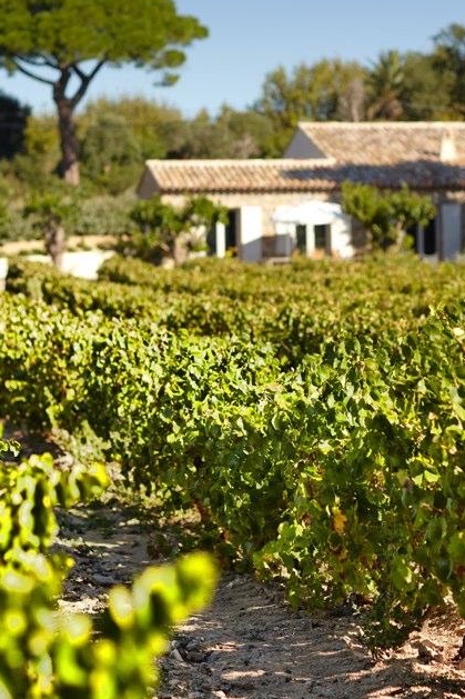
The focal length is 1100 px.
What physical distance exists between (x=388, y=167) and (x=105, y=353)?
33.5 meters

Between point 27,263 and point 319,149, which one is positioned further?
point 319,149

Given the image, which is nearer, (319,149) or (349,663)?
(349,663)

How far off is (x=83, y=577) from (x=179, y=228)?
26.9 m

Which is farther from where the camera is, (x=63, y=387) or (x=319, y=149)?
(x=319, y=149)

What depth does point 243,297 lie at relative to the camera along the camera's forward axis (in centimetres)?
1391

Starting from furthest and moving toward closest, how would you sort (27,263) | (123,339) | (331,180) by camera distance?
(331,180) → (27,263) → (123,339)

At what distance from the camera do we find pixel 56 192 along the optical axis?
40550mm

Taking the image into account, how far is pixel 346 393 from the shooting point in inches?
231

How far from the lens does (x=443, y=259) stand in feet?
126

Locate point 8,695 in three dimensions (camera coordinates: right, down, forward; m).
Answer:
(-0.41, 0.64, 2.08)

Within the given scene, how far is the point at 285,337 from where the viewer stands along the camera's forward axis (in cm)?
1016

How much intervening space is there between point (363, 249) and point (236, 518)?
31.9m

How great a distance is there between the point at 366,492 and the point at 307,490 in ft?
2.00

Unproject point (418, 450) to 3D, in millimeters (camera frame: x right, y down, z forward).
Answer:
(815, 440, 4826)

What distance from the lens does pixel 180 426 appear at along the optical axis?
6.70 meters

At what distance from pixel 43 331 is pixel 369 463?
5.25 m

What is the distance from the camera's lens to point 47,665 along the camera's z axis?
2726 mm

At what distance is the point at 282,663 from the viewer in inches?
221

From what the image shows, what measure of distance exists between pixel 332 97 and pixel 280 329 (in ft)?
231

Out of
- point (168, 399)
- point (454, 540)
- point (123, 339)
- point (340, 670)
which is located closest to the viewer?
point (454, 540)

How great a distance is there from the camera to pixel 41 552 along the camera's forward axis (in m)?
3.42

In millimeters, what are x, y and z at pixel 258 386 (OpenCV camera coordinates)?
(160, 228, 6901)
